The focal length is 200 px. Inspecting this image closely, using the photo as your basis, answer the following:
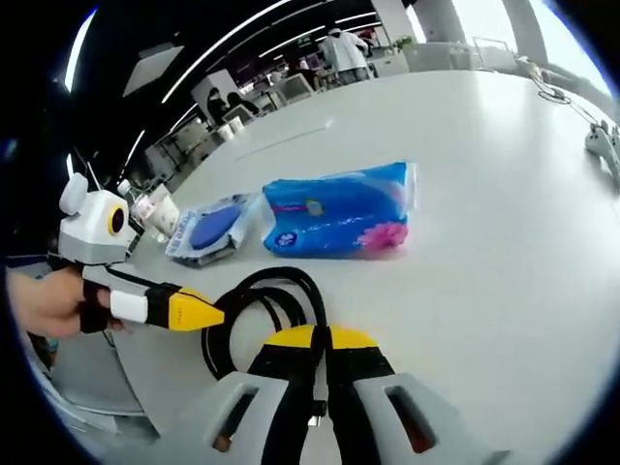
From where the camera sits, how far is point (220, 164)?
592 mm

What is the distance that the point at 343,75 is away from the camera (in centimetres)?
200.2

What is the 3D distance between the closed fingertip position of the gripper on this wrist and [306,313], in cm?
2.4

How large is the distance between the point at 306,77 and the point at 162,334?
2925 mm

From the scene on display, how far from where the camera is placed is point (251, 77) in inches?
105.47

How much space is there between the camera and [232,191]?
1.177 feet

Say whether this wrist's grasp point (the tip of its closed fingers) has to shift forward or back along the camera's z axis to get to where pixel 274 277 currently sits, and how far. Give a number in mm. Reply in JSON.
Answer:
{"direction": "forward", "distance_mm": 42}

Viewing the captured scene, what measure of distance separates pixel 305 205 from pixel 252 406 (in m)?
0.162

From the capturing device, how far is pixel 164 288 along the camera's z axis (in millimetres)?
124

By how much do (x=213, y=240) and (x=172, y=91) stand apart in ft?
18.731

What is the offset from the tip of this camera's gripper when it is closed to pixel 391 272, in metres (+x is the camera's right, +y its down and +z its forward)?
(0.039, -0.030, 0.006)

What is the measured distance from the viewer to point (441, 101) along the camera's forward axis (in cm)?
29.7

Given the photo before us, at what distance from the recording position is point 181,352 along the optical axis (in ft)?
0.506

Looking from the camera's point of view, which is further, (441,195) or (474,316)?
(441,195)

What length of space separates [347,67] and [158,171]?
189.29 inches

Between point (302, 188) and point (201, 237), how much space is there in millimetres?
182

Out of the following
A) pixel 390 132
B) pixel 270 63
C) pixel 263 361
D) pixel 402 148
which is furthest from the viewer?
pixel 270 63

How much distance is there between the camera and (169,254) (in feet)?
0.928

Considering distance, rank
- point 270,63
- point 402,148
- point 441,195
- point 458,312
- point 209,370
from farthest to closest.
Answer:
point 270,63, point 402,148, point 441,195, point 209,370, point 458,312

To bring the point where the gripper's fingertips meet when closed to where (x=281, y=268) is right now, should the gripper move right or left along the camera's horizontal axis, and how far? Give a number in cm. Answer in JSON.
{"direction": "left", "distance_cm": 4.3}

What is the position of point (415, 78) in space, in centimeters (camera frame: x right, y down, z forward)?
(33.4, -55.0, 49.7)

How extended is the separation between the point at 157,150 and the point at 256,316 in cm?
580.8

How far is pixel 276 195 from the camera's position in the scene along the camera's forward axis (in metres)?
0.186

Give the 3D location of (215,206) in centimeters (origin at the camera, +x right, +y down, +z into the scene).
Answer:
(-17.9, -5.1, 31.7)

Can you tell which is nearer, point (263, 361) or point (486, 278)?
point (263, 361)

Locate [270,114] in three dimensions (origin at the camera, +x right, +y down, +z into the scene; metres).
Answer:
(-0.248, -0.619, 0.889)
